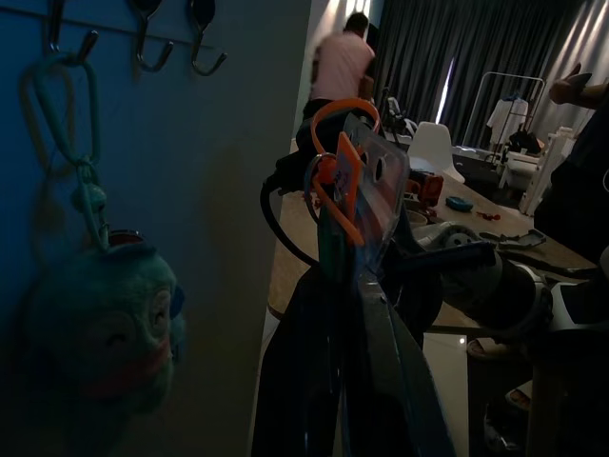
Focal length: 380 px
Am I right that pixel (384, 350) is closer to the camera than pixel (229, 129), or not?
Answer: yes
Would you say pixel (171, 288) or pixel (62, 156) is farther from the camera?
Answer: pixel (171, 288)
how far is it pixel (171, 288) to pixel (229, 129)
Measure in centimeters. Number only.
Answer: 13.7
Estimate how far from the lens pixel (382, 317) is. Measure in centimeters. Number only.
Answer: 7.7
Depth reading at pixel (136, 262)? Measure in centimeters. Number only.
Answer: 17.3
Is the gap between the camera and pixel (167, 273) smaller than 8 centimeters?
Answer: no
